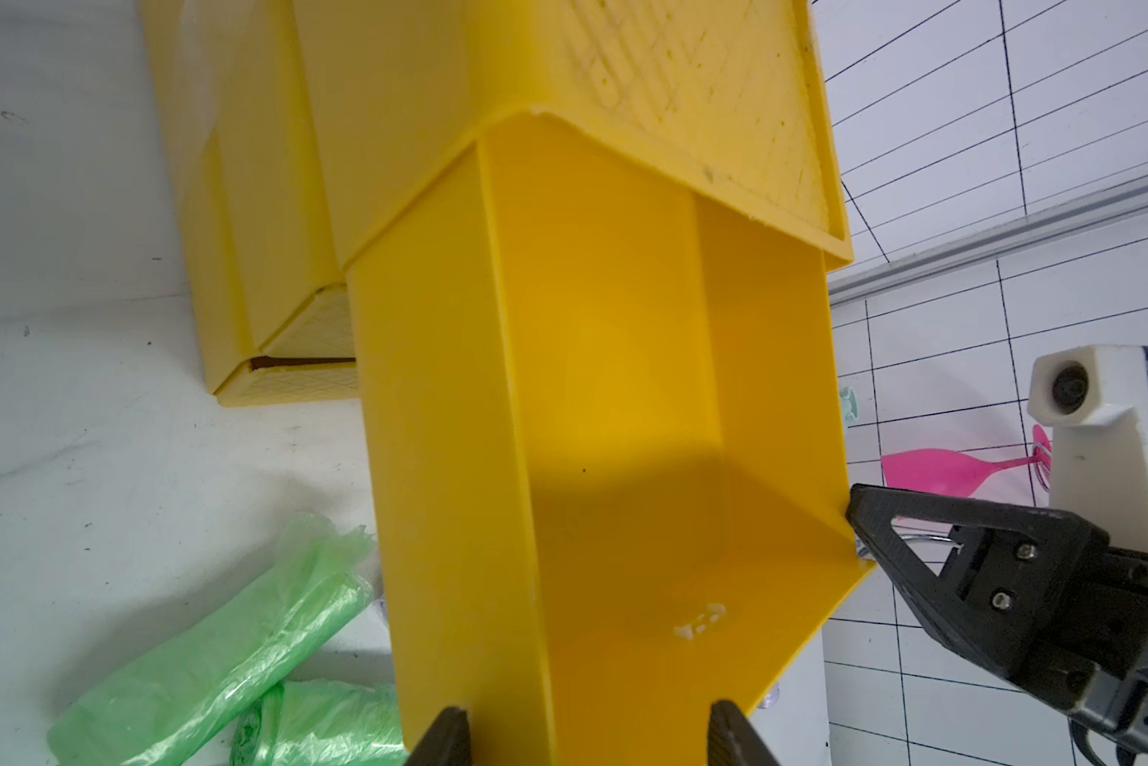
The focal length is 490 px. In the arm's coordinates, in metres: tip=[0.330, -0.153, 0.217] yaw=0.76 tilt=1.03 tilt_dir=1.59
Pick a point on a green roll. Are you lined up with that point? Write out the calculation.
Green roll: pixel (166, 702)
Going straight down, the gripper lands at: (274, 637)
Offset right in the image: about -0.033 m
Offset up in the image: about -0.017 m
Image right, in the arm's axes = (cos(yaw), sin(yaw)) = (cos(0.76), sin(0.76)) = (0.725, 0.689)
Image up, in the arm's axes = (-sin(yaw), cos(yaw)) = (-0.689, 0.725)
Move = offset right * image right + offset up * image up = -0.033 * (0.725, 0.689) + (-0.017) * (-0.689, 0.725) = (-0.012, -0.035) m
Goal = tip + move = (0.330, -0.153) + (-0.012, -0.035) = (0.318, -0.188) m
Distance to move = sqrt((-0.012)^2 + (-0.035)^2) = 0.037 m
Lined up (within 0.02 m)? 0.037 >= 0.02, so no
